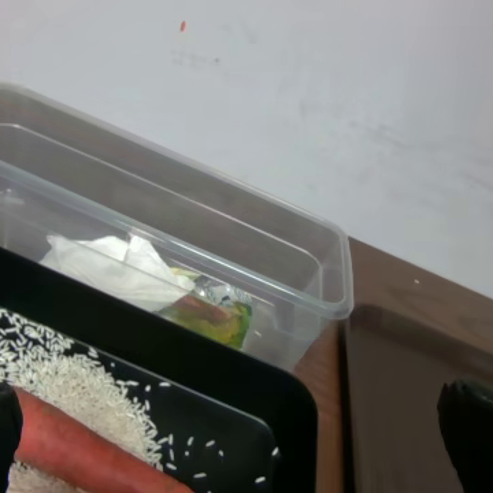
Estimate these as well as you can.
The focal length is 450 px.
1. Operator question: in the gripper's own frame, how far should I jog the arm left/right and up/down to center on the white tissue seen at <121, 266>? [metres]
Move 0.075 m to the left and 0.075 m down.
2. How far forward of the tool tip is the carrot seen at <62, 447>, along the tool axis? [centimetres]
7.7 cm in the pointing direction.
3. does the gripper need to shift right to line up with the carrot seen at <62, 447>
no
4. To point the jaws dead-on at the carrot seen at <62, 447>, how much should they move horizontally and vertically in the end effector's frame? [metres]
The in-plane displacement from the gripper axis to the carrot seen at <62, 447> amounts to 0.080 m to the left and 0.108 m down.
